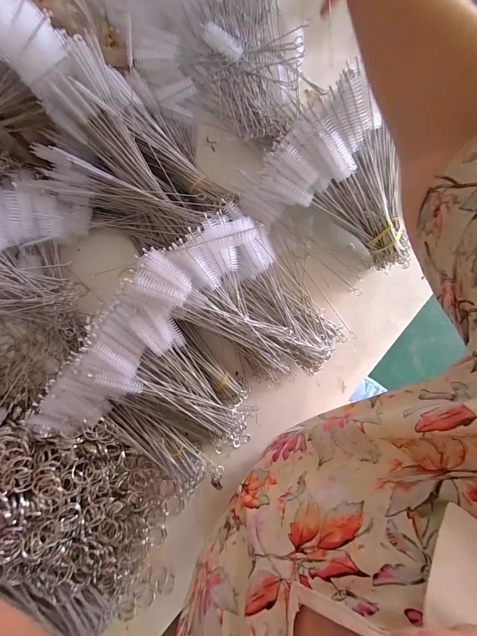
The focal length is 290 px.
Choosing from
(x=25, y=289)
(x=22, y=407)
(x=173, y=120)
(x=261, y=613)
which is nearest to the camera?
(x=261, y=613)

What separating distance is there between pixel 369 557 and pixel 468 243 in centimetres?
19.2

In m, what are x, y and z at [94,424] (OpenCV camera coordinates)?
(-0.169, 0.125, 0.338)

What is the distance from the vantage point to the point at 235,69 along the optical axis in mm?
356

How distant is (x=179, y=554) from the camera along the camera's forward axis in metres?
0.37

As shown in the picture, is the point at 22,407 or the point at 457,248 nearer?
the point at 457,248

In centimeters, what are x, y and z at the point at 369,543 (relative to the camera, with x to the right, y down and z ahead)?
(7.3, 12.6, 16.1)

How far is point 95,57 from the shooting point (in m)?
0.29

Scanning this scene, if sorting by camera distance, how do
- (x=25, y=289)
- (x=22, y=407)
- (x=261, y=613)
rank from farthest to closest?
(x=22, y=407) > (x=25, y=289) > (x=261, y=613)

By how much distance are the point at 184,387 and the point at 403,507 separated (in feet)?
0.81

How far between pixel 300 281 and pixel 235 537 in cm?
29.8

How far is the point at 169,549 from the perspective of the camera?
1.220 feet

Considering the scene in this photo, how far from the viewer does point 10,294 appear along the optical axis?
1.011 feet

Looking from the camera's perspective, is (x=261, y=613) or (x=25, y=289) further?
(x=25, y=289)

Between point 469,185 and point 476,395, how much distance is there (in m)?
0.13

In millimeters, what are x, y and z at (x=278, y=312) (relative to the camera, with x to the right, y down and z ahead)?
(53, -7, 377)

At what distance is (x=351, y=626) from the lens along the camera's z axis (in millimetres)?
141

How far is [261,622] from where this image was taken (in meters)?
0.18

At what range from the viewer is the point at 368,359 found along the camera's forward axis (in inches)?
16.23

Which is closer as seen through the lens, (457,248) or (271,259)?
(457,248)

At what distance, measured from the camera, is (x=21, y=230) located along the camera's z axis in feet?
1.11

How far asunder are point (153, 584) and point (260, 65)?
2.168ft

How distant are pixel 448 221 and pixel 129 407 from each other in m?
0.36
